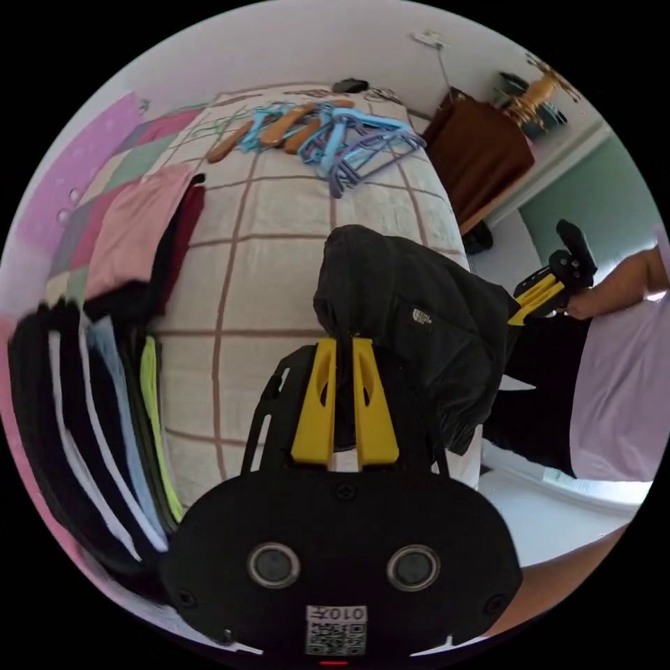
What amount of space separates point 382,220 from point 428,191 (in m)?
0.227

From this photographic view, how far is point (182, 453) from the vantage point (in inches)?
11.62

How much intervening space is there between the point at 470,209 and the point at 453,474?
1.082 m

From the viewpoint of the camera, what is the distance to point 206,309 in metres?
0.339

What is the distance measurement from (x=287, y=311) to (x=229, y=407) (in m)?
0.212

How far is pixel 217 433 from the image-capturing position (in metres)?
0.312

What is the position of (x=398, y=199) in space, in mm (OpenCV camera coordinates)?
(162, -376, 422)

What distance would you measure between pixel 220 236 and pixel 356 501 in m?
0.509

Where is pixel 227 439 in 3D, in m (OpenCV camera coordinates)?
(-0.212, 0.186, 0.313)

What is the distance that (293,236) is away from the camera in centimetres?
37.7

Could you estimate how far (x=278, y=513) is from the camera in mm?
40

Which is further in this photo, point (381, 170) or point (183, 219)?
point (381, 170)

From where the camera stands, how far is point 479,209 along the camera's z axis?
0.644 m

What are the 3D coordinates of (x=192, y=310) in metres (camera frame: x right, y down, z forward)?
(-0.300, -0.065, 0.335)

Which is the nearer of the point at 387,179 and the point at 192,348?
the point at 192,348

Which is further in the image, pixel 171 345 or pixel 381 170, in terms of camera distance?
pixel 381 170

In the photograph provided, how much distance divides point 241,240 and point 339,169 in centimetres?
31.8

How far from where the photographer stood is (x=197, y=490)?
28.6 cm

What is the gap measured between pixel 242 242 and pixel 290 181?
0.217 meters

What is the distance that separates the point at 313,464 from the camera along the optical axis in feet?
0.201

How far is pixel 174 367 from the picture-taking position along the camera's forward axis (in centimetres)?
31.7
